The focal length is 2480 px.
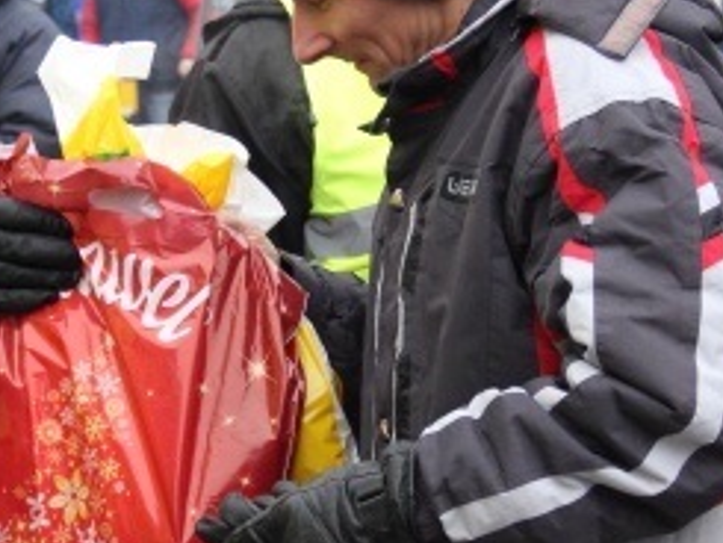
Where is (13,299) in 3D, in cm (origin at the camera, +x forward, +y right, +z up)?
(307, -43, -3)

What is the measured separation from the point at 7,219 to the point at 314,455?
50cm

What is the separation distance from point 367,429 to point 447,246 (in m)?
0.33

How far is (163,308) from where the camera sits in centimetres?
310

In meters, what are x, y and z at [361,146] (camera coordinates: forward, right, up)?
(4.50, 0.00, 0.23)

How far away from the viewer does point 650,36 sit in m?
2.69

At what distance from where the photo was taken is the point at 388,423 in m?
2.86

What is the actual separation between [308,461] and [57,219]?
1.46ft

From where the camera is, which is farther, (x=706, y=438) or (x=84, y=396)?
(x=84, y=396)

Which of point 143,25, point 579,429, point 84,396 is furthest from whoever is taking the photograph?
point 143,25

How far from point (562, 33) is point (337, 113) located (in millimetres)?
1859

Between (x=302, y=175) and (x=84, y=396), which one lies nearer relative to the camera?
(x=84, y=396)

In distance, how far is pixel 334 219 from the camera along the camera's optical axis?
4511 millimetres

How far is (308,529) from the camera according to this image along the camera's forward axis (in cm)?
271

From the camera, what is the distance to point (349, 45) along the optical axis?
9.58ft

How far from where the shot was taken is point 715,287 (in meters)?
2.57

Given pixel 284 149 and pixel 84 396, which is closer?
pixel 84 396

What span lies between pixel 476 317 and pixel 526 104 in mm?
236

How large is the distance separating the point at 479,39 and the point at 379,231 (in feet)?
1.01

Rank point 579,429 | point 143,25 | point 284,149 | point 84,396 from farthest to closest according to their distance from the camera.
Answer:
point 143,25 → point 284,149 → point 84,396 → point 579,429

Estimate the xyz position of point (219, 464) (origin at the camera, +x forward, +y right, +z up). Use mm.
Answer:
(3032, -174, -237)

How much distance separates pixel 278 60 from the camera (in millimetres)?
4486

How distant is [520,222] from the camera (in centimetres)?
267
